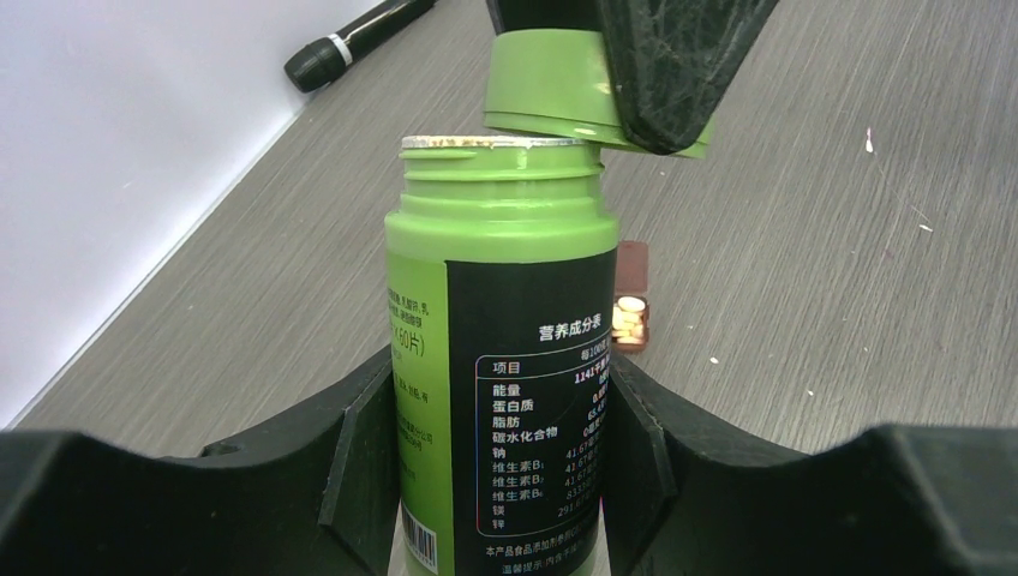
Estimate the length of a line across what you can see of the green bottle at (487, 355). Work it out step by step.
True size ≈ 4.4 cm
Opposite edges: (391, 355), (609, 355)
Apparent size = 609 − 391 = 218 px
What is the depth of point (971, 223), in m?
0.370
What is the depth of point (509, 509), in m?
0.102
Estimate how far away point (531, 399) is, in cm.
9.6
